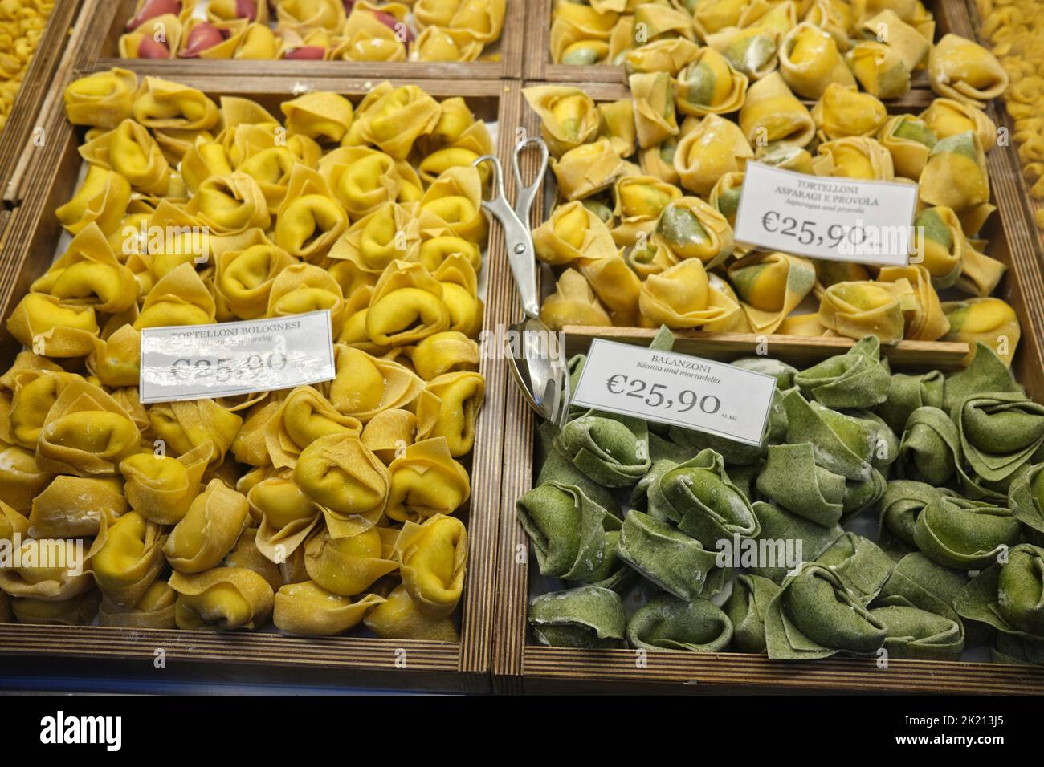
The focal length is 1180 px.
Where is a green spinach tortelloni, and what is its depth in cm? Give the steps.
Pixel: (820, 618)
Opposite edges: (768, 610), (886, 631)
Size in pixels = √((886 − 768)² + (631 − 610)²) = 120 px
Real size ≈ 5.2 cm
Depth = focal length × real size / size in pixels = 1180 × 5.2 / 120 = 51.1 cm
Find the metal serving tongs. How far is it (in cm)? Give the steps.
Pixel: (522, 257)
Opposite edges: (515, 145), (553, 423)
Size in pixels = √((553 − 515)² + (423 − 145)²) = 281 px
Real size ≈ 14.1 cm
Depth = focal length × real size / size in pixels = 1180 × 14.1 / 281 = 59.2 cm
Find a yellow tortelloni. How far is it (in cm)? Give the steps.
Pixel: (319, 610)
Opposite edges: (275, 610), (380, 603)
Size in pixels = √((380 − 275)² + (610 − 603)²) = 105 px
Real size ≈ 4.7 cm
Depth = focal length × real size / size in pixels = 1180 × 4.7 / 105 = 52.8 cm
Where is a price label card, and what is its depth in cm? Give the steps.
Pixel: (677, 391)
Opposite edges: (583, 371), (766, 409)
Size in pixels = √((766 − 583)² + (409 − 371)²) = 187 px
Real size ≈ 9.0 cm
Depth = focal length × real size / size in pixels = 1180 × 9.0 / 187 = 56.8 cm
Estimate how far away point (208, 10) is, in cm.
76.0
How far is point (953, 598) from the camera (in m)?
0.530
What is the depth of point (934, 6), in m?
0.754
